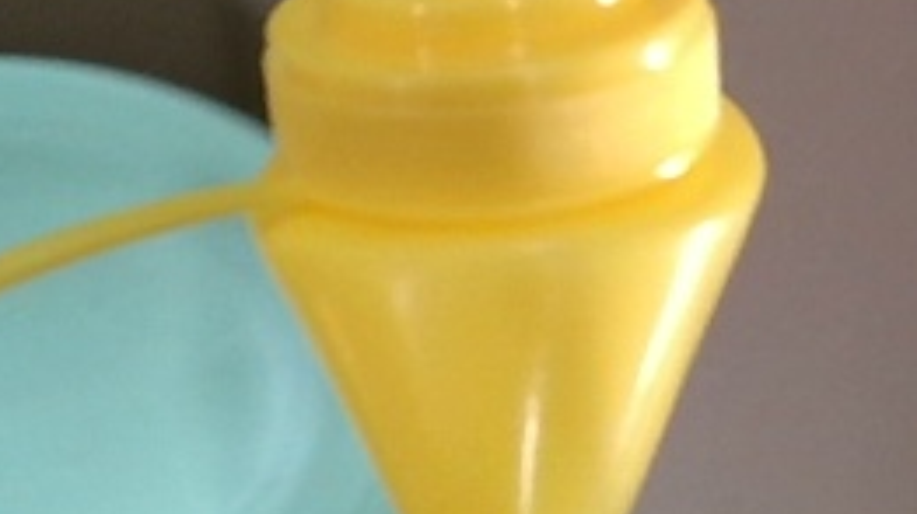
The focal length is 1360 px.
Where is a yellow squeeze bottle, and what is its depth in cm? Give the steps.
Pixel: (519, 169)
Edges: (313, 338), (762, 181)
Span in pixels = √((762 − 313)² + (338 − 181)²) = 476 px
Real span ≈ 3.9 cm
Distance = focal length × real span ÷ span in pixels = 1360 × 3.9 ÷ 476 = 11.1 cm
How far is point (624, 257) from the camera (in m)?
0.104
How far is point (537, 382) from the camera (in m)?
0.108
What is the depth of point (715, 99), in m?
0.112
